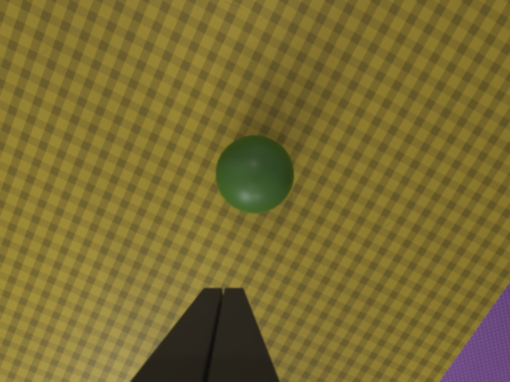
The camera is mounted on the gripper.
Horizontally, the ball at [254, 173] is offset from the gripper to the right.
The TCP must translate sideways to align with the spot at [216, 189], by 1.0 in left.
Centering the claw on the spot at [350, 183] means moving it 4.1 in right and 0.5 in up.
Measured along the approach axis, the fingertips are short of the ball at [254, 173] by 5.4 in.
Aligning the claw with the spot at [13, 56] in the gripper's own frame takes 8.0 in left and 5.0 in up.
